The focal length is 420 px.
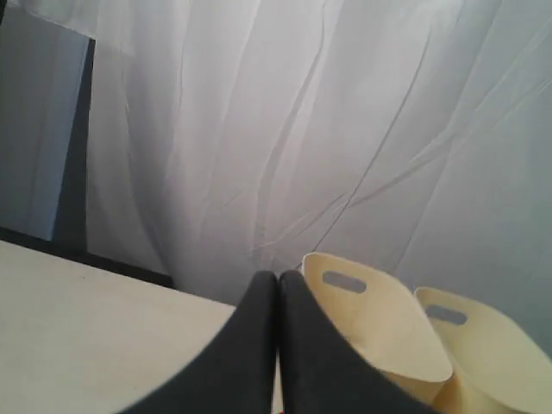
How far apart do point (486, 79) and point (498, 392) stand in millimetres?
506

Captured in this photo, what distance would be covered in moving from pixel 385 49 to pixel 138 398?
0.62 m

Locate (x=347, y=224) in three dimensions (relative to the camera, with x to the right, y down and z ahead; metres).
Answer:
(0.140, 0.072, 0.824)

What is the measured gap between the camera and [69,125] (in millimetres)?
948

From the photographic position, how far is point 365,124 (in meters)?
0.75

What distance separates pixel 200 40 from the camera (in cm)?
72.8

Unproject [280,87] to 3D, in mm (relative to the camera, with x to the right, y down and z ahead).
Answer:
(10, -173, 734)

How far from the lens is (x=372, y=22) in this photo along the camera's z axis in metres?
0.69

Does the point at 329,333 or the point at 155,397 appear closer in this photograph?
the point at 155,397

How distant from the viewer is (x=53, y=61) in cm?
89.7

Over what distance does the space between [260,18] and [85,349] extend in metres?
0.55

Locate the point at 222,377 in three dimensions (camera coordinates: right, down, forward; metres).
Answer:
(-0.008, 0.030, 0.068)

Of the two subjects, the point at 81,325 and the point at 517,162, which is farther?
the point at 517,162

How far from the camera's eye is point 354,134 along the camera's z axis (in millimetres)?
757

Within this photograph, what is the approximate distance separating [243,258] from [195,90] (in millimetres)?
348

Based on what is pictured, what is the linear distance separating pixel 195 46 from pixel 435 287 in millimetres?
651

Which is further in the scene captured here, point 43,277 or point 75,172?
point 75,172

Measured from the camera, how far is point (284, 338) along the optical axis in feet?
0.30

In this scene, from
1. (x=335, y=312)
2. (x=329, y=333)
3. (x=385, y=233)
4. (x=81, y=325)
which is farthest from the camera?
(x=385, y=233)

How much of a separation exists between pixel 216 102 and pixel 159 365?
0.44m

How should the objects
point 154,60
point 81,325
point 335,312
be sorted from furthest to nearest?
point 154,60 → point 335,312 → point 81,325

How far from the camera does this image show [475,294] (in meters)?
0.86

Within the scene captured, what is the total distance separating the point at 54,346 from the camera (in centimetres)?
52.6
